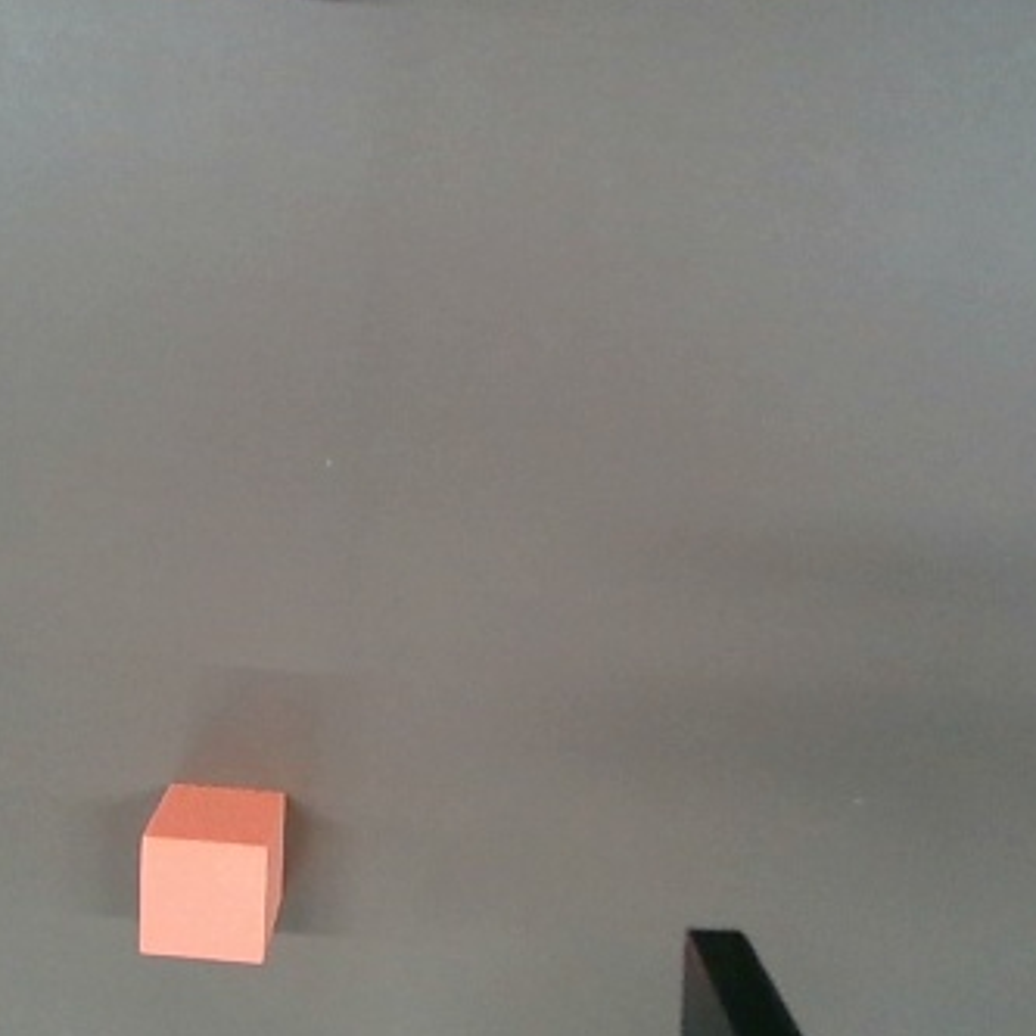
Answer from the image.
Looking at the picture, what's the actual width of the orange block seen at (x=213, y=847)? 68 millimeters
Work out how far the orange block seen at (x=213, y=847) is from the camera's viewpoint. 569 millimeters
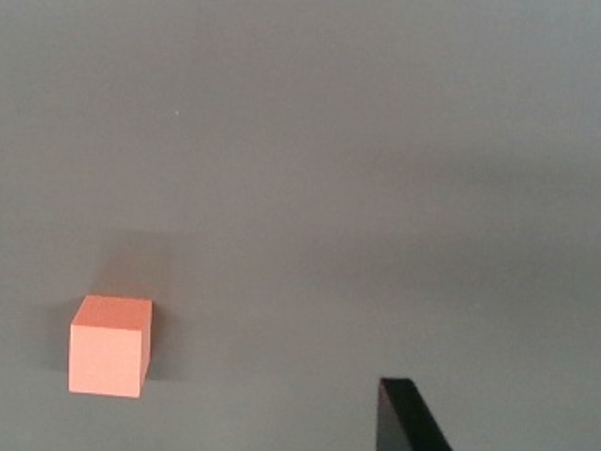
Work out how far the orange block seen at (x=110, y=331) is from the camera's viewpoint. 569 millimeters
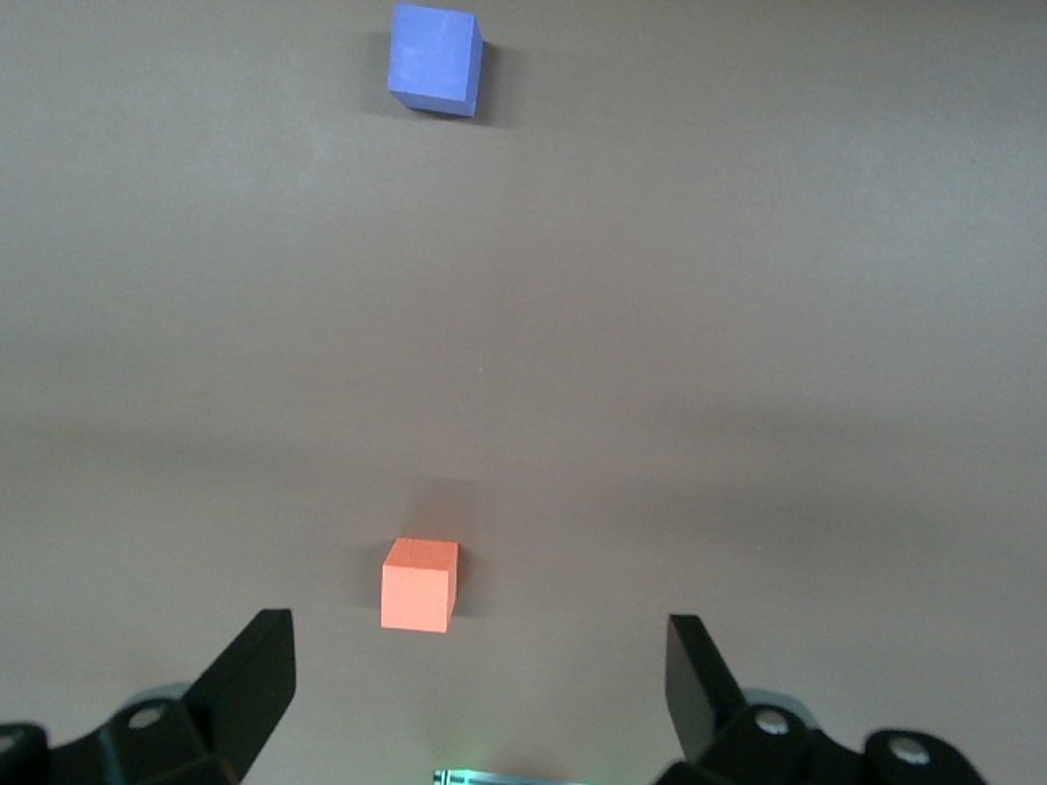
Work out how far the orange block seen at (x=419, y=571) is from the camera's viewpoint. 569 millimeters
